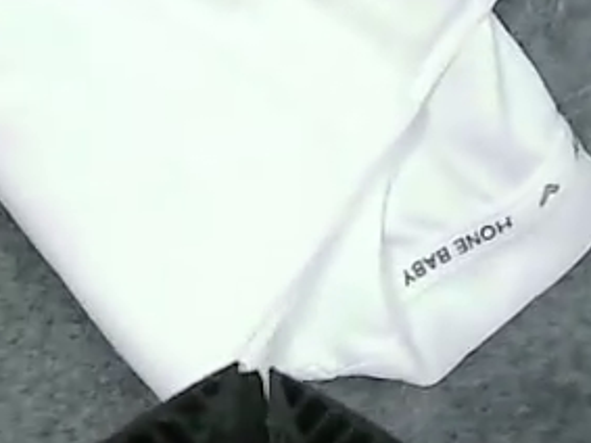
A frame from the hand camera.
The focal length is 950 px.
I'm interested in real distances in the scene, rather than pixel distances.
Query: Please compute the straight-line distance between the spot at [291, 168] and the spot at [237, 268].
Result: ~24 mm
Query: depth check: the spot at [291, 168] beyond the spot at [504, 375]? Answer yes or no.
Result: no
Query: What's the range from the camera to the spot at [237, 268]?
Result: ~203 mm
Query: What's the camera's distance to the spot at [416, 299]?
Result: ~209 mm
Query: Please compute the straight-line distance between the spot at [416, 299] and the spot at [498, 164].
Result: ~35 mm
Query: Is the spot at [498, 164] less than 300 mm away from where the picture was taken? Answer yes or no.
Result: yes
